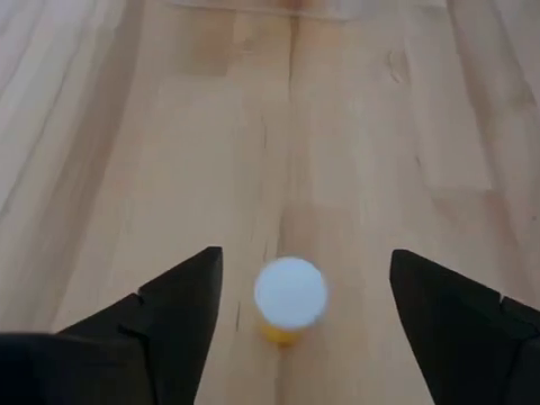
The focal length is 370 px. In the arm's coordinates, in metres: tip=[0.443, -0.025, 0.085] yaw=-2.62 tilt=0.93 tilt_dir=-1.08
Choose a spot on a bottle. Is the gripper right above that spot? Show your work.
Bottle: at (291, 298)
Going straight down, the gripper lands at: (307, 298)
Error right in the picture ≈ -0.006 m
Error up in the picture ≈ 0.000 m
Picture right, in the arm's axes = (cos(yaw), sin(yaw)) = (cos(-2.62), sin(-2.62)) = (-0.867, -0.498)
Picture up, in the arm's axes = (-sin(yaw), cos(yaw)) = (0.498, -0.867)
Move = error right · picture right + error up · picture up = -0.006 · (-0.867, -0.498) + 0.000 · (0.498, -0.867) = (0.005, 0.003) m
Target = tip + move = (0.443, -0.025) + (0.005, 0.003) = (0.448, -0.022) m
Distance to move = √(0.005² + 0.003²) = 0.006 m
Lined up (within 0.02 m)? 0.006 < 0.02, so yes
